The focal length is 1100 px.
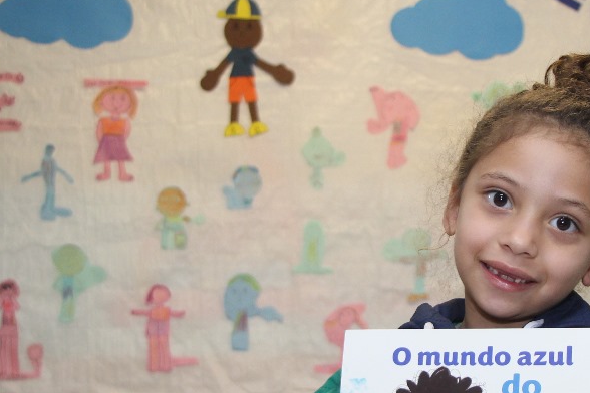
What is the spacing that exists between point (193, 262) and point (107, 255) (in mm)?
197

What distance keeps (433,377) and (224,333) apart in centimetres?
163

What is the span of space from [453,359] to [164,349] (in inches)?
66.1

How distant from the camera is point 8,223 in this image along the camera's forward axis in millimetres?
2636

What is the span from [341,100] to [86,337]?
810 millimetres

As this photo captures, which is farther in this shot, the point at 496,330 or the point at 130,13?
the point at 130,13

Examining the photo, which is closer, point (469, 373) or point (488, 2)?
point (469, 373)

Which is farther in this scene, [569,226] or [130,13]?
[130,13]

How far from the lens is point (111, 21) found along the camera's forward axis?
8.80 feet

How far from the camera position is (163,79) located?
8.72 ft

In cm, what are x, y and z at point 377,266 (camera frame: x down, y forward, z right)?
(16, 258, 19)

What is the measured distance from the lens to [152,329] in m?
2.60

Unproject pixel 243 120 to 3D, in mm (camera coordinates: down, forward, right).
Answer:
(-177, 2633, -119)

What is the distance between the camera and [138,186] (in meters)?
2.63

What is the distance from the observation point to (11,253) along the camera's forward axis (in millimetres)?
2633

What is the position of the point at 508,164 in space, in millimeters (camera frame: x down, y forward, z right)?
(-31, 1069, 209)

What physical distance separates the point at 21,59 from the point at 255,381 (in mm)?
929

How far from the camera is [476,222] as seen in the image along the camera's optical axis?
107cm

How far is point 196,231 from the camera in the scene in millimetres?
2611

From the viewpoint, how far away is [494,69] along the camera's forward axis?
8.58 feet

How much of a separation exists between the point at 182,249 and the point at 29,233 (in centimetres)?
35
